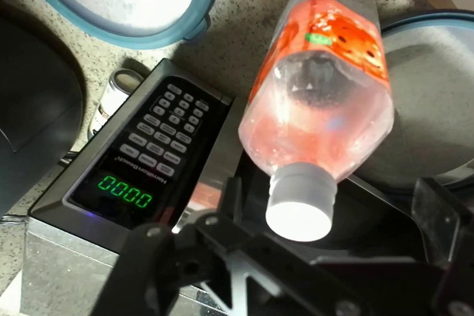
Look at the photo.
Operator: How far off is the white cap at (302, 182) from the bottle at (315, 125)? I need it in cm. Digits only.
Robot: 3.2
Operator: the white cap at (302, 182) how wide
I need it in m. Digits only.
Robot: 0.030
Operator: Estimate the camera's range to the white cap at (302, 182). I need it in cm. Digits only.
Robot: 15.0
